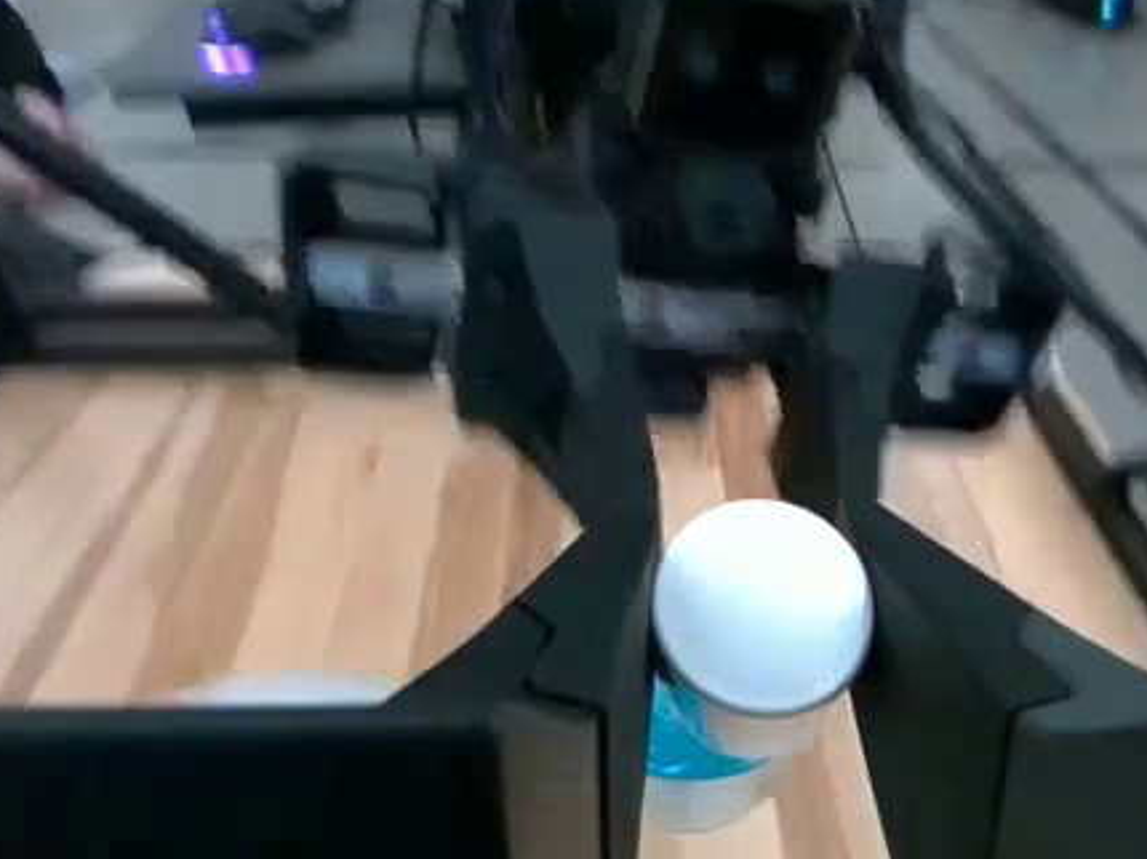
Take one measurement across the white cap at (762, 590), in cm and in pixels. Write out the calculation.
Physical size ≈ 2.3 cm
Opposite edges: (762, 500), (762, 713)
Apparent size = 713 − 500 = 213 px
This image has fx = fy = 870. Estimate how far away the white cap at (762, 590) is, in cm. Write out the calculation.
Depth = focal length × physical size / apparent size = 870 × 2.3 / 213 = 9.4 cm
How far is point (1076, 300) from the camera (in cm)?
20.8
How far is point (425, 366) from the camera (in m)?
0.210
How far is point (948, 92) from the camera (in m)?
3.592
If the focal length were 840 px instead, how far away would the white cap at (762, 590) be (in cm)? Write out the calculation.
Depth = focal length × physical size / apparent size = 840 × 2.3 / 213 = 9.1 cm
